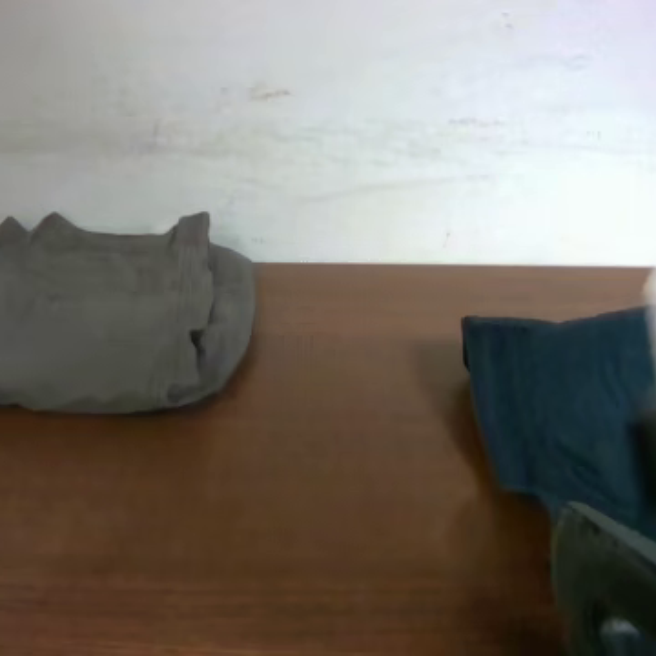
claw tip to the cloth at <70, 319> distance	41.1 cm
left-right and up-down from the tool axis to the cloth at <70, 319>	left 15.9 cm; down 12.9 cm
